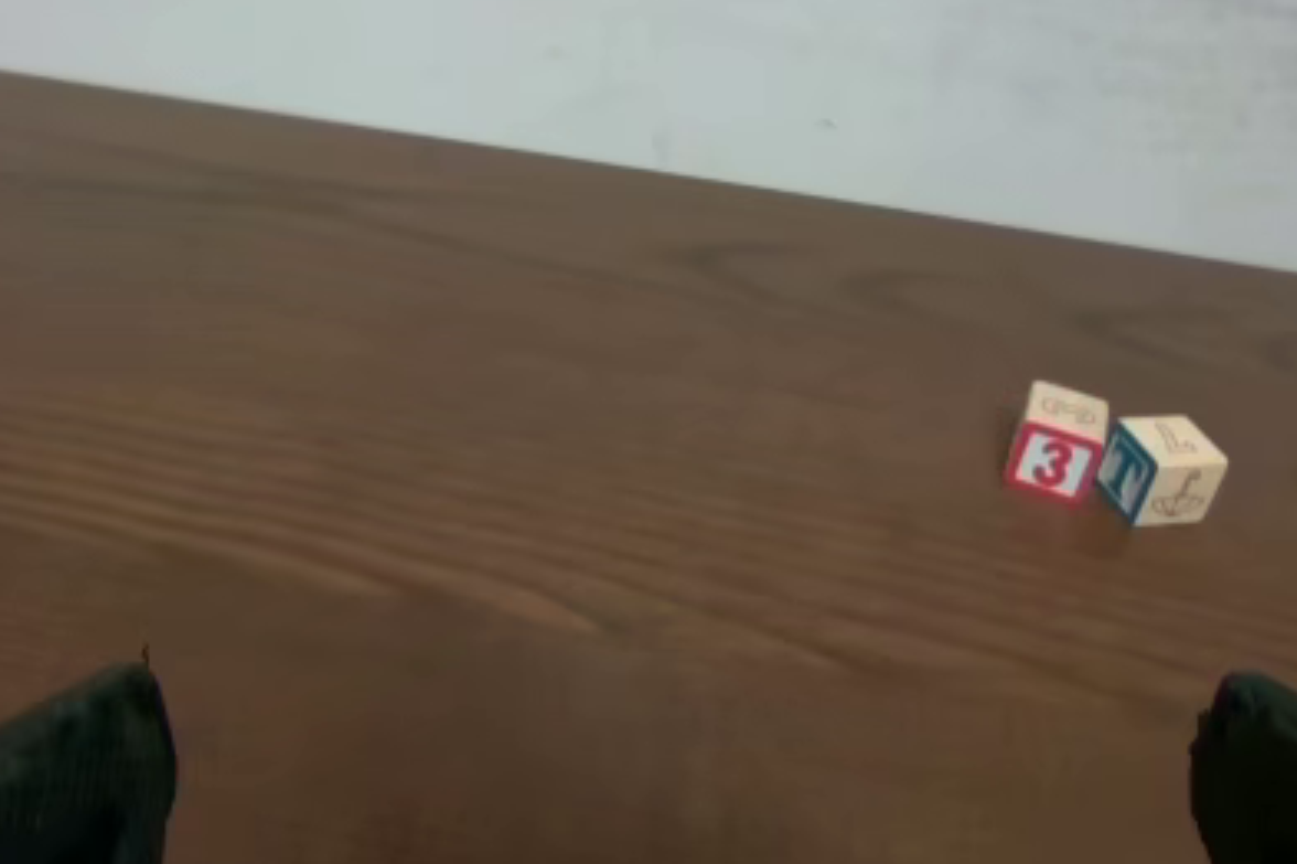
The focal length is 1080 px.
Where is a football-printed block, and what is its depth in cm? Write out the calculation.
Pixel: (1057, 448)
Opposite edges: (1044, 490), (1074, 392)
Size in pixels = √((1074 − 1044)² + (490 − 392)²) = 102 px
Real size ≈ 3.8 cm
Distance = focal length × real size ÷ size in pixels = 1080 × 3.8 ÷ 102 = 40.2 cm
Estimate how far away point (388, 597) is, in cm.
32.0
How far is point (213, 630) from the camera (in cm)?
30.1
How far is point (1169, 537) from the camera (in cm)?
38.8
